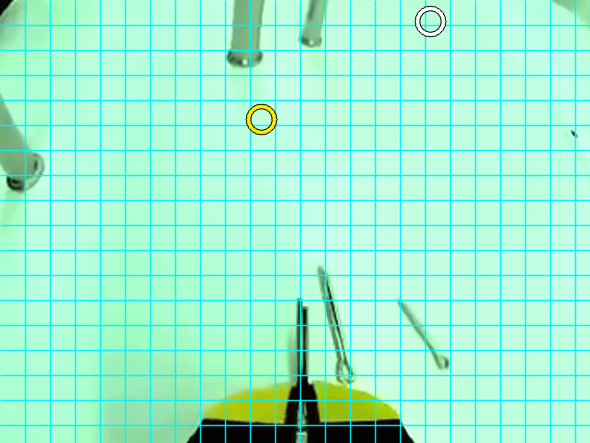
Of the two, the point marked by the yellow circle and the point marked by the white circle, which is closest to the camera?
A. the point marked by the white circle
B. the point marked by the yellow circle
B
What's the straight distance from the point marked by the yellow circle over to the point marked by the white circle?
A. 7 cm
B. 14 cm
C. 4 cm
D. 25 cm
D
